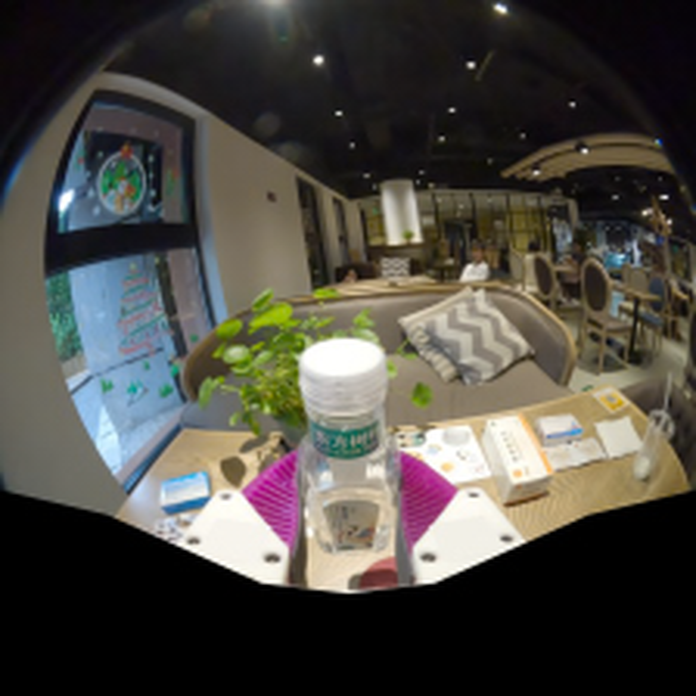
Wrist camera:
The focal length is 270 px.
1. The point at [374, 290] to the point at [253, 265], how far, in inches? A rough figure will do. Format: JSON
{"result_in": 44}
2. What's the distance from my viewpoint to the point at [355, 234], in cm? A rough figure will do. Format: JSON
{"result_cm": 578}
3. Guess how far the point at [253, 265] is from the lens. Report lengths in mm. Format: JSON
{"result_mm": 2032}
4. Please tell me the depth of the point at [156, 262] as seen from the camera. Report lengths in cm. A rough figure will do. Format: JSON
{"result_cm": 115}
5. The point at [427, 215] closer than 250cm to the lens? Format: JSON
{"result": false}
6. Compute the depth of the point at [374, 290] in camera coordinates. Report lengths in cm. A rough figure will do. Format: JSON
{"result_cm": 147}
